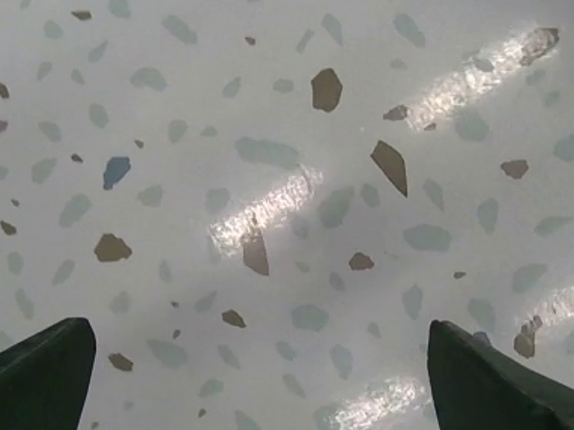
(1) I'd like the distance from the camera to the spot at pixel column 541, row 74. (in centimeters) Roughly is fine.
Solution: The depth at the spot at pixel column 541, row 74 is 25 cm.
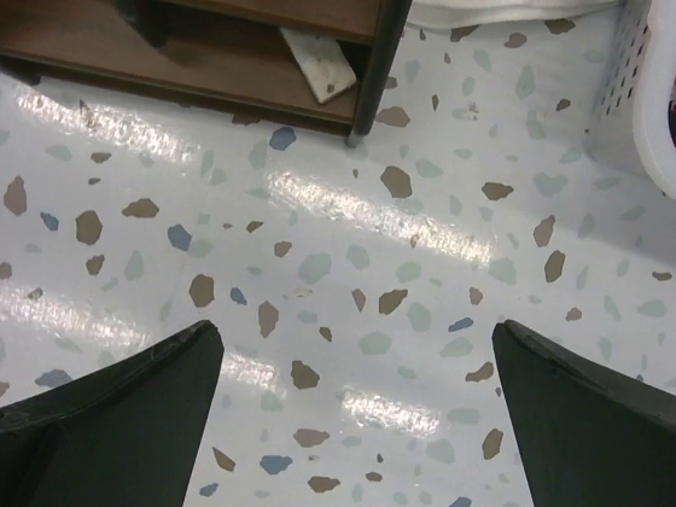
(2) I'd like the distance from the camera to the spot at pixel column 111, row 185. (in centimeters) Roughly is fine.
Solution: The depth at the spot at pixel column 111, row 185 is 27 cm.
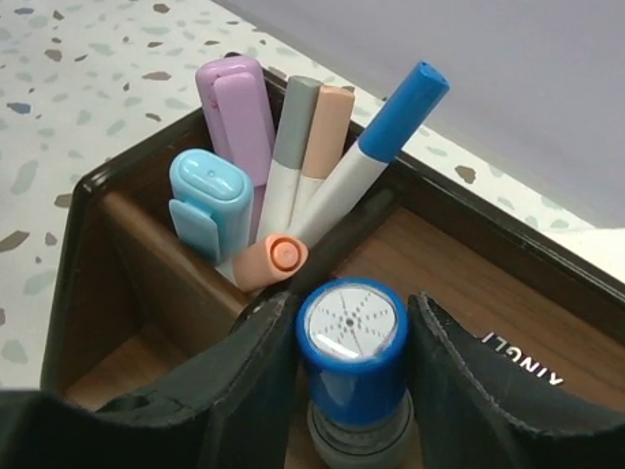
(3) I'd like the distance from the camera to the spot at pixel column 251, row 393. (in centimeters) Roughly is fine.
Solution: The depth at the spot at pixel column 251, row 393 is 9 cm.
